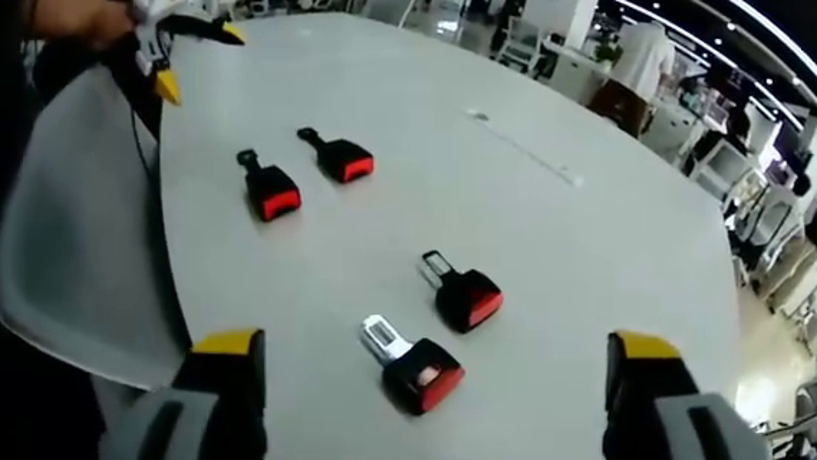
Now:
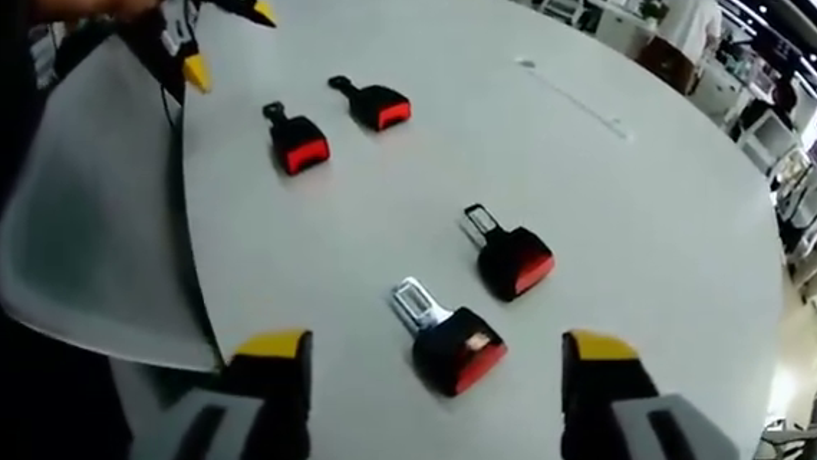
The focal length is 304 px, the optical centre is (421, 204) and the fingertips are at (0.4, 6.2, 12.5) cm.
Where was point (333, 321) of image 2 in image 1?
[309, 351]
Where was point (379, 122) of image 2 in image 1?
[345, 175]
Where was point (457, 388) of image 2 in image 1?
[423, 408]
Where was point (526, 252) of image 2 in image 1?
[477, 290]
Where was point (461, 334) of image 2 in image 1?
[424, 360]
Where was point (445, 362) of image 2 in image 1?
[411, 386]
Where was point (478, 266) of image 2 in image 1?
[436, 304]
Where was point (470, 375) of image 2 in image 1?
[434, 396]
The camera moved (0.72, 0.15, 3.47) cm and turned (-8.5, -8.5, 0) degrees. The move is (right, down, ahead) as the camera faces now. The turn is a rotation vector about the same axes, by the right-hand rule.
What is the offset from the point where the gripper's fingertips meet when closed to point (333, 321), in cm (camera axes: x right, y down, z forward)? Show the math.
Same point in image 1: (309, 351)
Lens distortion: too large to triangulate
Estimated depth ≈ 19.8 cm
Right of the camera ≈ -6.2 cm
Down from the camera ≈ 8.3 cm
From the fingertips = (right, down, depth) − fingertips = (-6.2, 8.3, 19.8) − (0.4, 6.2, 12.5) = (-6.6, 2.1, 7.3) cm
Between the fingers? no
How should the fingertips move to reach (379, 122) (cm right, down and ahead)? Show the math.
Same point in image 1: (345, 175)
Lens distortion: too large to triangulate
Estimated depth ≈ 32.3 cm
Right of the camera ≈ -4.6 cm
Down from the camera ≈ -8.9 cm
From the fingertips = (right, down, depth) − fingertips = (-4.6, -8.9, 32.3) − (0.4, 6.2, 12.5) = (-5.0, -15.1, 19.8) cm
Between the fingers? no
